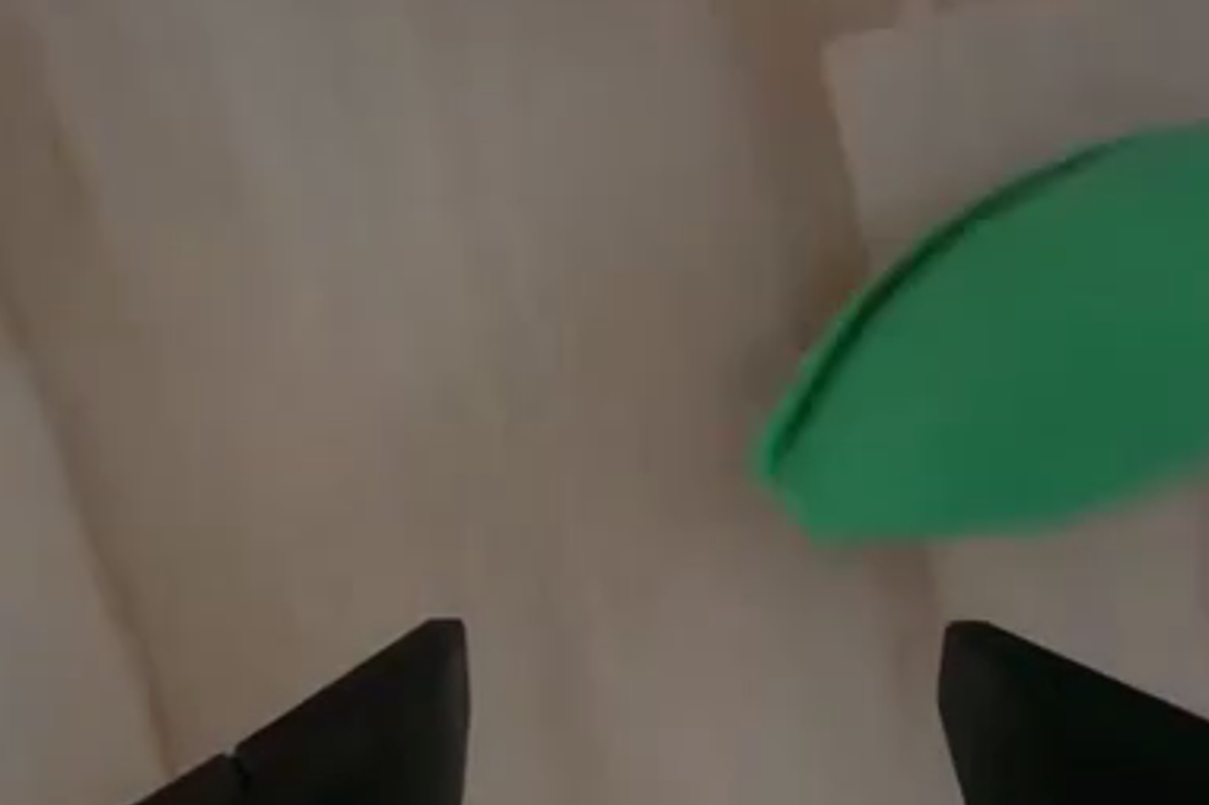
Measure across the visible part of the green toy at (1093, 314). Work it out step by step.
Actual span: about 4.9 cm
Edge pixels: (1025, 178), (1173, 474)
Span in the image = sqrt((1173 - 1025)^2 + (474 - 178)^2) = 331 px
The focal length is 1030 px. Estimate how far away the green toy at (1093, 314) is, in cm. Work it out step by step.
Distance = focal length * actual span / span in the image = 1030 * 4.9 / 331 = 15.2 cm
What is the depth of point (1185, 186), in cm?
14.1
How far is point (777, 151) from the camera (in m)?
0.17
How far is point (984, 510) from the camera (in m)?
0.15
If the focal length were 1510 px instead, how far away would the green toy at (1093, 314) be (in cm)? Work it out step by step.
Distance = focal length * actual span / span in the image = 1510 * 4.9 / 331 = 22.4 cm
